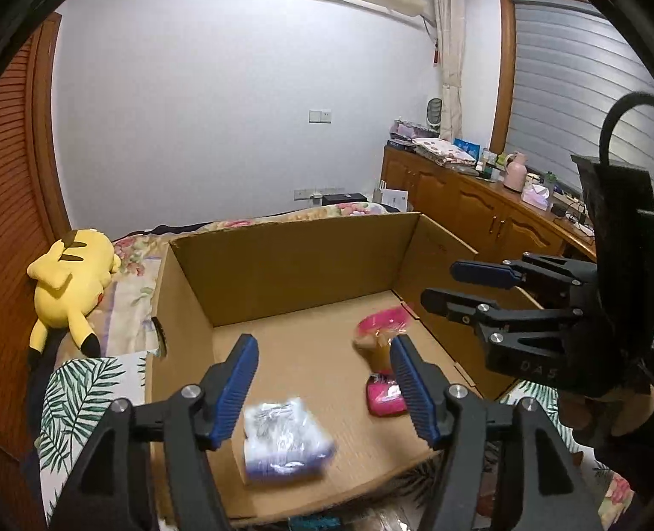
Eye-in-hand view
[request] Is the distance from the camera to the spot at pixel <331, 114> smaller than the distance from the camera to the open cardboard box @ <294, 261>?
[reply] no
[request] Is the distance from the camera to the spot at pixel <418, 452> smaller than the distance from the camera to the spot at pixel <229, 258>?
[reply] yes
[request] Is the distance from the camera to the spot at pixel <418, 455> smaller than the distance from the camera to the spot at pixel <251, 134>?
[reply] yes
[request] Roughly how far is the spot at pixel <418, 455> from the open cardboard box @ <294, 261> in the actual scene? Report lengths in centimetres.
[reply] about 23.7 centimetres
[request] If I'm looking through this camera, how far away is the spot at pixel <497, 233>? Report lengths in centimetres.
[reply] about 121.6 centimetres
